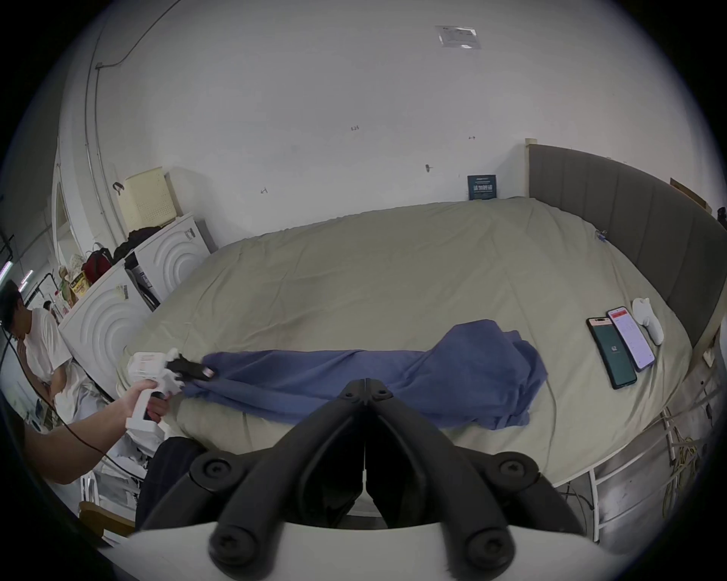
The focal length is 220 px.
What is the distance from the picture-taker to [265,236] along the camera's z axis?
1190 mm

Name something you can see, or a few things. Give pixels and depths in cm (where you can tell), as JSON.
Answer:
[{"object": "headboard", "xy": [628, 221]}, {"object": "person", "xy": [35, 337]}, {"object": "bed", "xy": [393, 274], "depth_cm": 54.4}, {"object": "shirt", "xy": [393, 373], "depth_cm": 30.8}, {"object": "white wall", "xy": [313, 98]}, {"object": "small dark sign", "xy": [481, 187], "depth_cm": 101.4}]

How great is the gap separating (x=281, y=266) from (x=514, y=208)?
1004 mm

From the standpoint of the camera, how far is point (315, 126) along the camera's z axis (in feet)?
3.025

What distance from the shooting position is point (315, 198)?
3.845 ft

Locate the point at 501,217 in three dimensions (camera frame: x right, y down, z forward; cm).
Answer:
(53.4, -28.4, 69.5)

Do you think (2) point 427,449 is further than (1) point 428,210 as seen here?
No

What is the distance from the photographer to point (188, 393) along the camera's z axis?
13.28 inches

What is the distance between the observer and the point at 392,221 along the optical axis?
89.3 cm

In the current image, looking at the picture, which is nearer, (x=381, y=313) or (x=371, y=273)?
(x=381, y=313)

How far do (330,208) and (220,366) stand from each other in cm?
104.9

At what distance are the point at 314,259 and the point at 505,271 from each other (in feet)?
1.943

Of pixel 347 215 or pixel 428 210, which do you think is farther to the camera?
pixel 347 215

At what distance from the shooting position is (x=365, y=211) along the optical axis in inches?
46.97

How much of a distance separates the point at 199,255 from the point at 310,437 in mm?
1669

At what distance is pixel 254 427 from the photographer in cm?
28.2

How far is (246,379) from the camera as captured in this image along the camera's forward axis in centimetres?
34.8

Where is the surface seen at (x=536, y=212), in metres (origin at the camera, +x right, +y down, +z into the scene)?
(0.727, -0.329, 0.673)
